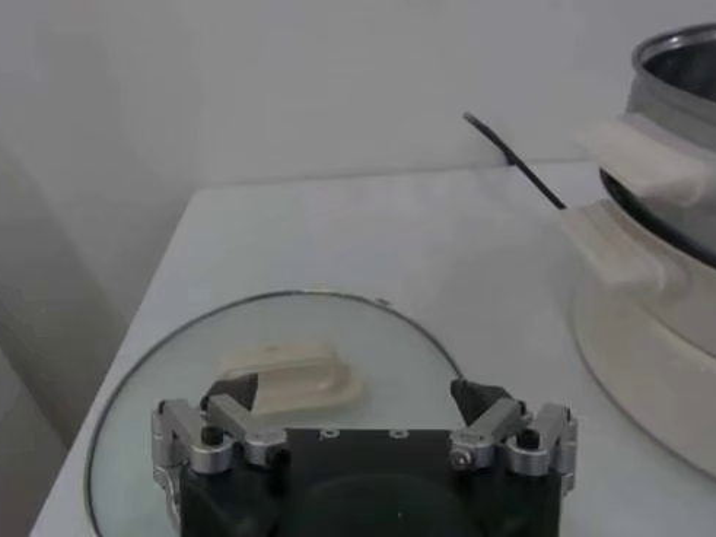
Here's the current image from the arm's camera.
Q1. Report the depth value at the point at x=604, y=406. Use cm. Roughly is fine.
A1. ~37 centimetres

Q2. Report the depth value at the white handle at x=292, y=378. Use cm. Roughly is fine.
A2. ~32 centimetres

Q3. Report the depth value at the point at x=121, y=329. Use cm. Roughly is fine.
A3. ~80 centimetres

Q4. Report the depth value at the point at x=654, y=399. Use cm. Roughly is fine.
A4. ~33 centimetres

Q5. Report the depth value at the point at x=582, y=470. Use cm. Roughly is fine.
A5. ~32 centimetres

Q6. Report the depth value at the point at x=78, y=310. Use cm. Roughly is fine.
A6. ~77 centimetres

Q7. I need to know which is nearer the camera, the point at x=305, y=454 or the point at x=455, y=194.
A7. the point at x=305, y=454

